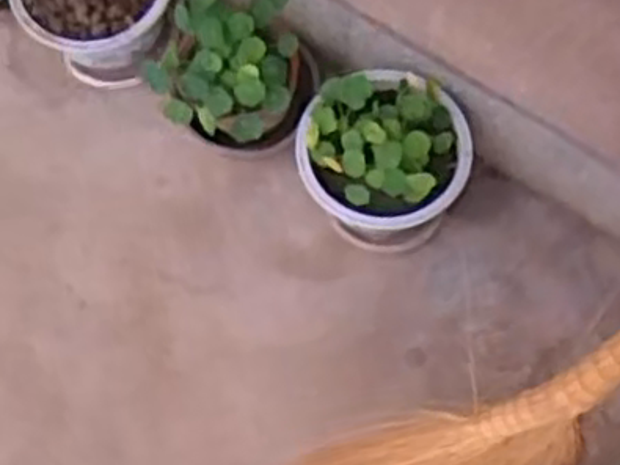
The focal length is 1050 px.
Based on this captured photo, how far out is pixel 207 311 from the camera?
141.6cm

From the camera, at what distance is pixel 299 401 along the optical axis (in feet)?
4.479

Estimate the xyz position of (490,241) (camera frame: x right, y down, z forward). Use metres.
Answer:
(0.247, 0.013, 1.428)

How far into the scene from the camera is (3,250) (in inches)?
57.36

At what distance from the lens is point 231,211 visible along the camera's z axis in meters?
1.475

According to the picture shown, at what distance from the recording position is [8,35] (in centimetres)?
160.1

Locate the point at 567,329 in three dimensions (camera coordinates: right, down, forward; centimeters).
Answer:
(35.6, 13.4, 143.1)

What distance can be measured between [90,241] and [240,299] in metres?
0.228

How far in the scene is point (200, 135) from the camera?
1.440 m

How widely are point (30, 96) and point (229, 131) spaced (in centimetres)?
33.7

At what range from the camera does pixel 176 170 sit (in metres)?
1.506

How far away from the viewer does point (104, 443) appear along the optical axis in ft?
4.349

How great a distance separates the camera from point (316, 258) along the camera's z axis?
56.87 inches

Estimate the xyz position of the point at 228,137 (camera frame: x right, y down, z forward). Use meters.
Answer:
(-0.108, -0.125, 1.435)
